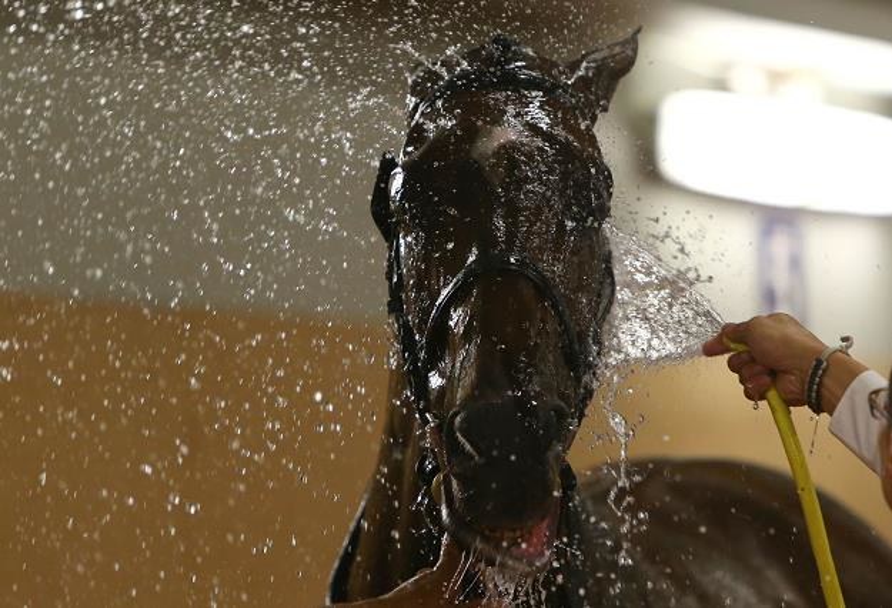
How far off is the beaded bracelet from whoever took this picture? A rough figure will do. Approximately 1.7 m.
